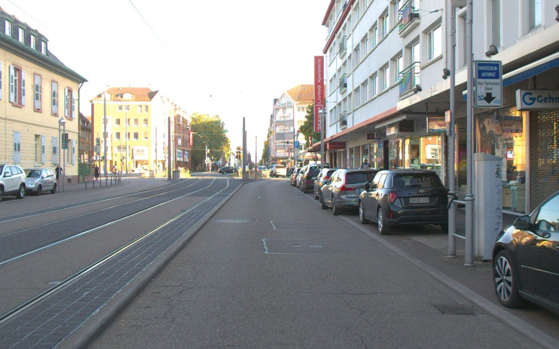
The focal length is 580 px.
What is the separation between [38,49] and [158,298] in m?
43.3

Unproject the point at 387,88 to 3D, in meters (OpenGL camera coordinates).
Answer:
(6.00, 4.59, -32.16)

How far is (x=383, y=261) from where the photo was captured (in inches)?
384

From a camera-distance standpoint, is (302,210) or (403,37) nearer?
(302,210)

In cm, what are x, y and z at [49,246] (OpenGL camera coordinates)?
(-421, -126, -1053)

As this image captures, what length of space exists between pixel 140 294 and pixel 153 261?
7.02 feet

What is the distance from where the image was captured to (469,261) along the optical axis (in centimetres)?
903

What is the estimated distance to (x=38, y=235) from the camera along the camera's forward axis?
12239mm

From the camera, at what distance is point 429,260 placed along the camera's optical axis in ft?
31.6

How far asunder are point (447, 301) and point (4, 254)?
6985 millimetres

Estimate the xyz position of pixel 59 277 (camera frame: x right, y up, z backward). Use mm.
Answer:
(-2913, -1306, -7626)

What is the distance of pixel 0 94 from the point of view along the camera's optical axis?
35.7 meters

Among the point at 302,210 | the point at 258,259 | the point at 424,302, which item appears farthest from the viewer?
the point at 302,210

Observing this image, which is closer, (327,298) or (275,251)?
(327,298)

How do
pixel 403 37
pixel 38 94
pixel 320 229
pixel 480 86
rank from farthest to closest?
pixel 38 94, pixel 403 37, pixel 320 229, pixel 480 86

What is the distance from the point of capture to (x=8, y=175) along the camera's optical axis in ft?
89.7

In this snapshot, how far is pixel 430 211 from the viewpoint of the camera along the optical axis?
42.4 ft

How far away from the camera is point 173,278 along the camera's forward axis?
314 inches

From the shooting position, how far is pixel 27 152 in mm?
39874

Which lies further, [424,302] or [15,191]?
[15,191]

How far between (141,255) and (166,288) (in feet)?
7.59

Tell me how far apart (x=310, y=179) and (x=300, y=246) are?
21903 millimetres

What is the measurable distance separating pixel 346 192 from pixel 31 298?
12.8 metres
